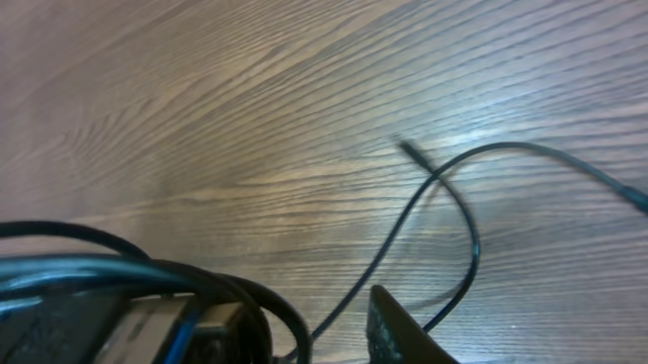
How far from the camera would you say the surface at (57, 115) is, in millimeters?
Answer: 467 millimeters.
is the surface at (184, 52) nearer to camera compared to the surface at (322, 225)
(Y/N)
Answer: N.
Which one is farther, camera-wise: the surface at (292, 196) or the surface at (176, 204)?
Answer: The surface at (176, 204).
